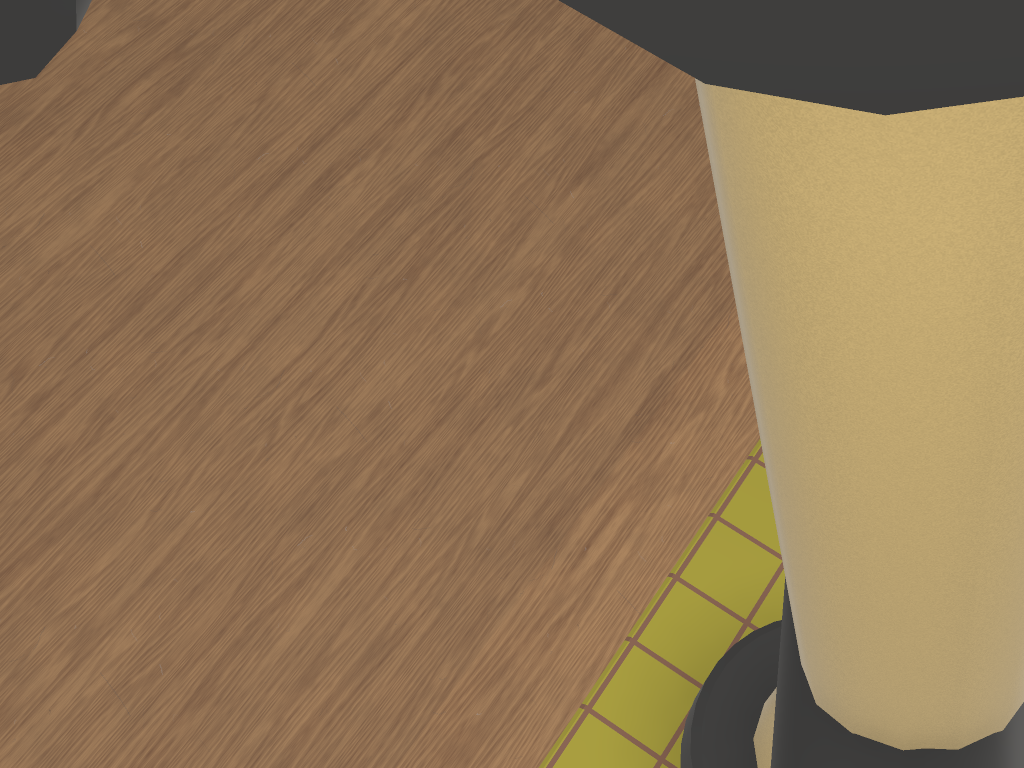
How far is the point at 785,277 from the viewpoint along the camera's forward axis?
220 mm

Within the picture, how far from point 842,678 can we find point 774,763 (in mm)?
80

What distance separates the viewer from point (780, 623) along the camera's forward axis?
22.60 inches

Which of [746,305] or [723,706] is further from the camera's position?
[723,706]

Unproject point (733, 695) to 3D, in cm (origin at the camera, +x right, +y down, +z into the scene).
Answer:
(9.7, 13.6, 55.4)

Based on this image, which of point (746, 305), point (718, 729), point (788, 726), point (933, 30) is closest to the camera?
point (933, 30)

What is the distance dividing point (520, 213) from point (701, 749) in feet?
3.685

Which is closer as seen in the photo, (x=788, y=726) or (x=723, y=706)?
(x=788, y=726)

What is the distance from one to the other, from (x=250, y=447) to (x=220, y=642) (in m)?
0.225

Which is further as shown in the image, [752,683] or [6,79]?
[752,683]

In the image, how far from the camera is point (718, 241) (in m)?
1.592

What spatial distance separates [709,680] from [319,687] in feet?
2.619

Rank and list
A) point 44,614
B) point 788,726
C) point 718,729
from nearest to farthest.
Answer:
point 788,726, point 718,729, point 44,614

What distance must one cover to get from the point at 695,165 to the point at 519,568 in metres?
0.608

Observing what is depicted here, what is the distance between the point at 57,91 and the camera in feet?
5.462

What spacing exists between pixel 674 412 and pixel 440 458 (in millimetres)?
275

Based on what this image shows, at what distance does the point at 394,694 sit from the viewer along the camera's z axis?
1.286 metres

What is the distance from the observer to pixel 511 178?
1.627 metres

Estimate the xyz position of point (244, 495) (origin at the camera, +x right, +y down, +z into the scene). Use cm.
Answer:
(-29.2, 12.2, 138.8)

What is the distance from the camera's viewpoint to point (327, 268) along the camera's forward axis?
1544 millimetres

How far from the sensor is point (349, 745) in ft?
4.127

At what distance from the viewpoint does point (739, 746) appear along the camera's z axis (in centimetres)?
54.3

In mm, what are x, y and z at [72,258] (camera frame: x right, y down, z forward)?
(-530, -151, 1534)
